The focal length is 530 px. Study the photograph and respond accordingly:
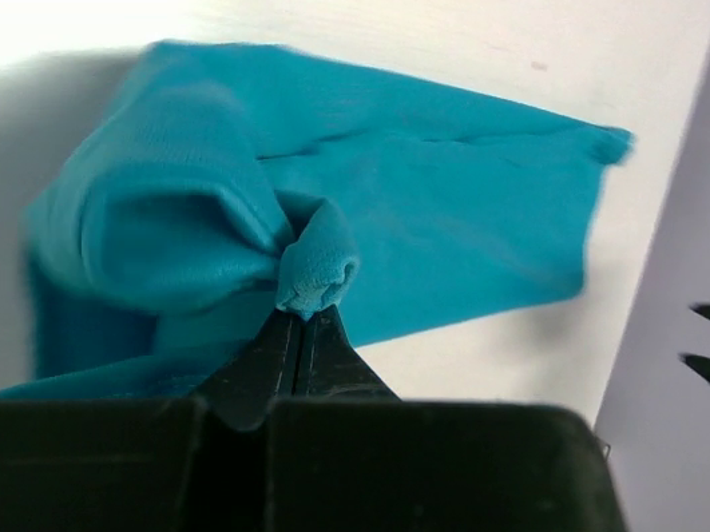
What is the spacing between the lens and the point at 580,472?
0.032m

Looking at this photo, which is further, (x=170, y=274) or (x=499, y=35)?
(x=499, y=35)

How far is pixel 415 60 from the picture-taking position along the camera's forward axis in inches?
12.36

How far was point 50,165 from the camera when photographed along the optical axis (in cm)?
19.6

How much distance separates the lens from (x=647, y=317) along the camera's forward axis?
81.0cm

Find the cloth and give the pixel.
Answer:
[312, 215]

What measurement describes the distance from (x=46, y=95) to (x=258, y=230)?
113 mm

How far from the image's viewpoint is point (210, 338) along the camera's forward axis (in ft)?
0.529

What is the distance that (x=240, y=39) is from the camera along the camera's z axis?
233 mm

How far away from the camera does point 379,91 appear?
0.296 m

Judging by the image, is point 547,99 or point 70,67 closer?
point 70,67

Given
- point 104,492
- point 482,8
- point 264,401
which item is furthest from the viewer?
point 482,8

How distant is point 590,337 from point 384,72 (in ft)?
1.688

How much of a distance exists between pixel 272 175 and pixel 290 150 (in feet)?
0.060

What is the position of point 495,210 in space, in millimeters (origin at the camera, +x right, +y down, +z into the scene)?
(112, -44, 425)

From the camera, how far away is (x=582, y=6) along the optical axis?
1.381 ft

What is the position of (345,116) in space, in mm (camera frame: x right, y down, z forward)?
(-5, -82, 287)

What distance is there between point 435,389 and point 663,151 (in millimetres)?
439
